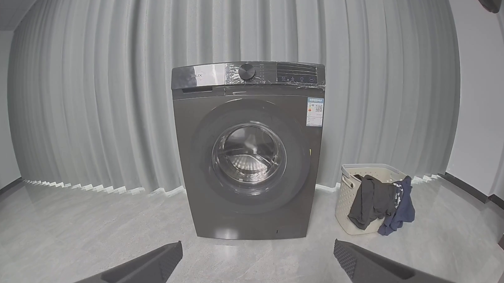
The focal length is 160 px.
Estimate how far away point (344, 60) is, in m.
0.948
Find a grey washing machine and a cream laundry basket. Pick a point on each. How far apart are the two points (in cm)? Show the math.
Grey washing machine: at (249, 120), depth ≈ 57.5 cm
Cream laundry basket: at (386, 173), depth ≈ 87.4 cm
Difference in the image plane ≈ 90.5 cm
Depth difference = 87.4 - 57.5 = 29.9 cm
Distance = √(difference in the image plane² + depth difference²) = √(90.5² + 29.9²) = 95.3 cm
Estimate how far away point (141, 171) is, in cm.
119.4
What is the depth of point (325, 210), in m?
1.044
